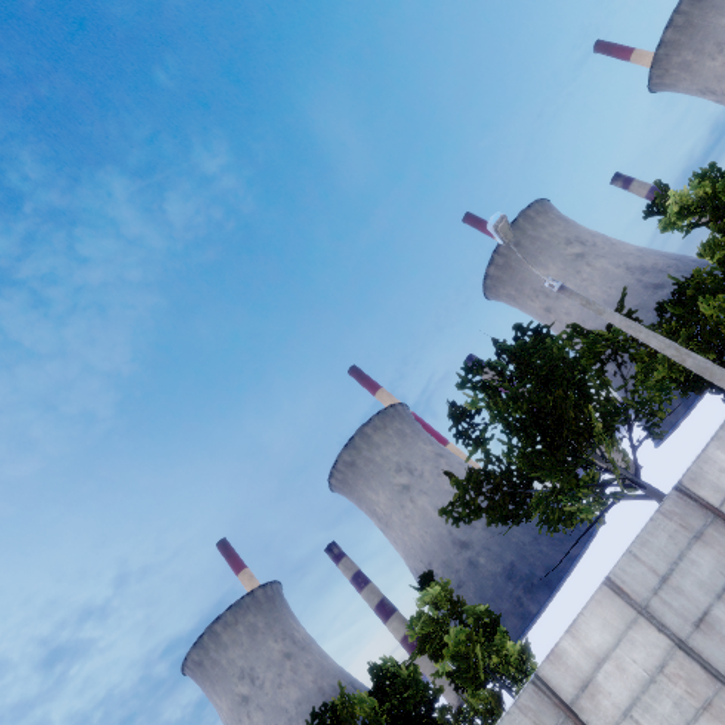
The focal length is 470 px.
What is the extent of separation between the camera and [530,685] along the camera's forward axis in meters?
11.8

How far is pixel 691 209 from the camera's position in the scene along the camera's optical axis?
14.7 m

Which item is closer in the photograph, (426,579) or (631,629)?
(631,629)

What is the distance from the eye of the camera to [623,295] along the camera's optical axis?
14.6 meters

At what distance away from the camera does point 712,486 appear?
11.1 metres

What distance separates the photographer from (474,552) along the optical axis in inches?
3187

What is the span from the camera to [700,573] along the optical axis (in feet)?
35.7

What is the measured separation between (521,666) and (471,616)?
7.08 feet

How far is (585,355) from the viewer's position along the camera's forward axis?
49.1 feet

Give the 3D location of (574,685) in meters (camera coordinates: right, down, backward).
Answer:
(5.10, 7.59, -11.53)

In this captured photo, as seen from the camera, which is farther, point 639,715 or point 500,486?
point 500,486

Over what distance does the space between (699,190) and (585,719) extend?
15112mm

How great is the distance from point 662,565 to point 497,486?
588 cm

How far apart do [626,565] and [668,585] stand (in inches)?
35.3

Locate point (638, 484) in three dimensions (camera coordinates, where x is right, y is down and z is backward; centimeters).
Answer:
(883, 380, -1487)

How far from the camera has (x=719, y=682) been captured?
10398 mm

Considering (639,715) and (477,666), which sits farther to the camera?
(477,666)

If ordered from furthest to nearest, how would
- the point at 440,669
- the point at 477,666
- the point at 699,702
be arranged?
the point at 440,669
the point at 477,666
the point at 699,702

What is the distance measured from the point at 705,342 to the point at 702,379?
2.65 meters

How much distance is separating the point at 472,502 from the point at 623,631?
253 inches

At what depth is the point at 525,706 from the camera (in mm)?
11766

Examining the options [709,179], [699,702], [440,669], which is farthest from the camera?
[440,669]

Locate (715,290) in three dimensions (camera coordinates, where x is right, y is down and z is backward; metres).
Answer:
(12.47, -2.56, -15.86)
